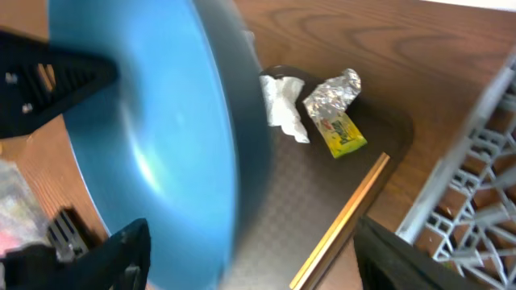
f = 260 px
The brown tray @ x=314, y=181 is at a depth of 41.6 cm.
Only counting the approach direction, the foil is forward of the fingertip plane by 35.4 cm.
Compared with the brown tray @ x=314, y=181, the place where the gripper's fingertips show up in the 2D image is lower.
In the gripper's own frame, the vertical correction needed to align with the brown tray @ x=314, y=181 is 15.7 cm down.
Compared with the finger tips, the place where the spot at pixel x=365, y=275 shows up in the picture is lower.
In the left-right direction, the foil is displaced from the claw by 11.7 cm right.
